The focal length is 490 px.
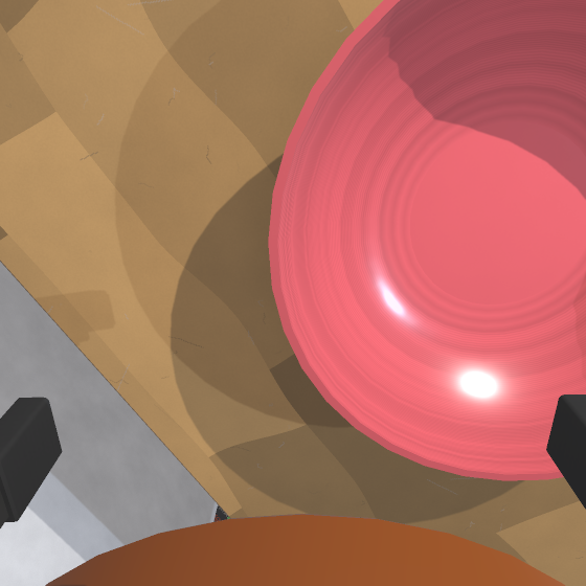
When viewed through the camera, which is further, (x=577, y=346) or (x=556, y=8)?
(x=577, y=346)

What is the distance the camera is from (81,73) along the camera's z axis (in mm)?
185

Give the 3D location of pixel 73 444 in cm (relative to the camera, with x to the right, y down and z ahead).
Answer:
(-27.9, 19.2, 62.1)

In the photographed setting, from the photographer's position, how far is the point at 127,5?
0.177m

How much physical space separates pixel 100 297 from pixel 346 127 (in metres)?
0.131

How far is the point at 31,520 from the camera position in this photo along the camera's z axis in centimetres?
51.8

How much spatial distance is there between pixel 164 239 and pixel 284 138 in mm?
65

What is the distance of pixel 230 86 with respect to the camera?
185mm

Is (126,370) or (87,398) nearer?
(126,370)

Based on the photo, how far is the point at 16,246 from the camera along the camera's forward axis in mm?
211

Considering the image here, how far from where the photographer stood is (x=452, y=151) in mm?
187

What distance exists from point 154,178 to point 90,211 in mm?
32

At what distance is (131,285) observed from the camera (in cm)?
21.6

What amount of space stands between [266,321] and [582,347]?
13.4 cm

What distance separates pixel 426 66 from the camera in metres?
0.164

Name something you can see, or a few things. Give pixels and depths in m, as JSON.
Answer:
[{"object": "bowl", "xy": [443, 230], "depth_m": 0.198}]

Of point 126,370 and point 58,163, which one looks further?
point 126,370

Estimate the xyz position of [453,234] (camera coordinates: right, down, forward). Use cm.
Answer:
(6.5, -2.4, 19.8)
